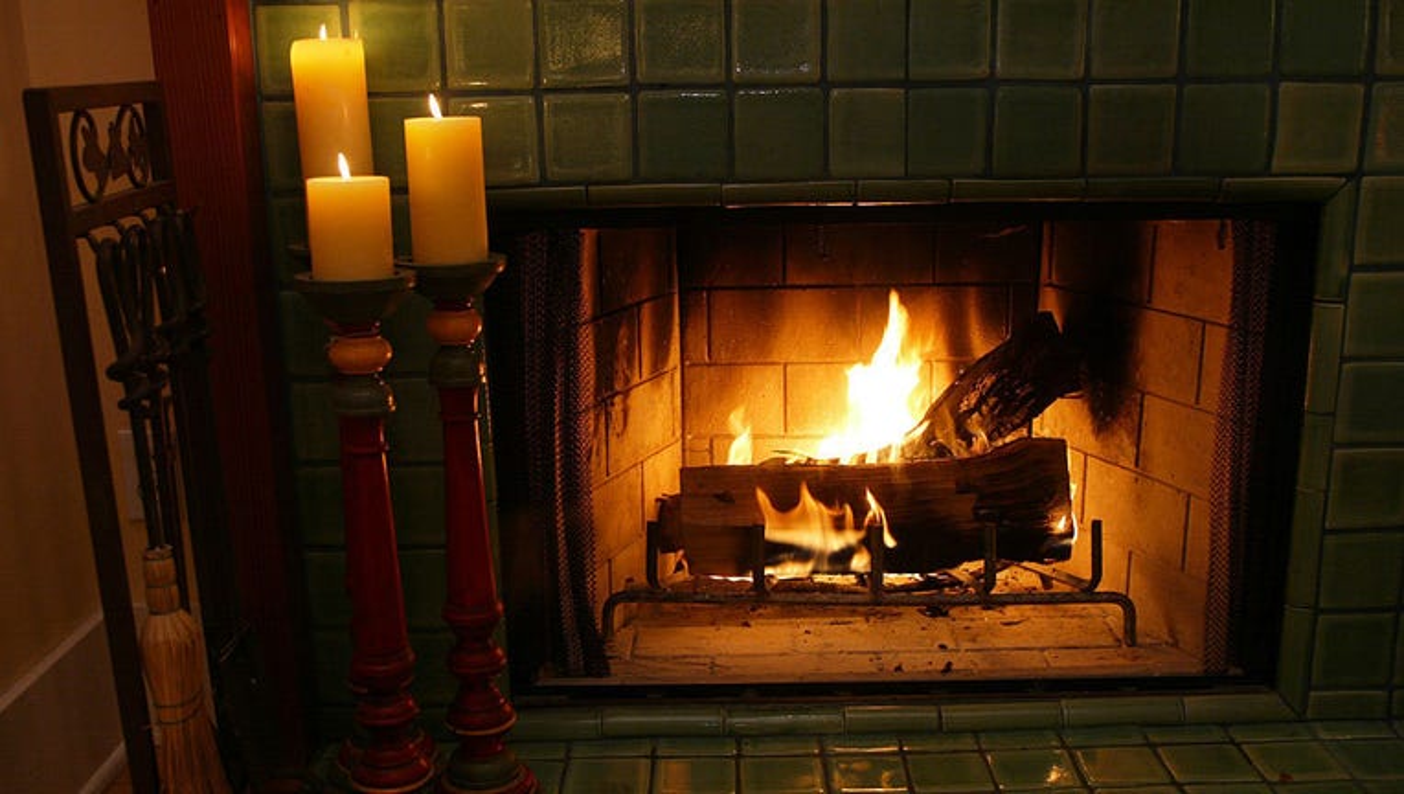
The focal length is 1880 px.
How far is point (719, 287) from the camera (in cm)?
223.2
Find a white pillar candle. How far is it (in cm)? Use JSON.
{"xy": [445, 188], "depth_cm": 169.9}
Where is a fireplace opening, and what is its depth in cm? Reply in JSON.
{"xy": [971, 465], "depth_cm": 216.4}
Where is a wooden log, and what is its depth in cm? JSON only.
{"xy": [905, 497], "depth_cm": 215.5}
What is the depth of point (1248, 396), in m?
1.985
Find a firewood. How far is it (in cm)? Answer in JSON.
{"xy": [998, 394], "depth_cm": 220.0}
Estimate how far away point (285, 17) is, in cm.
185.5
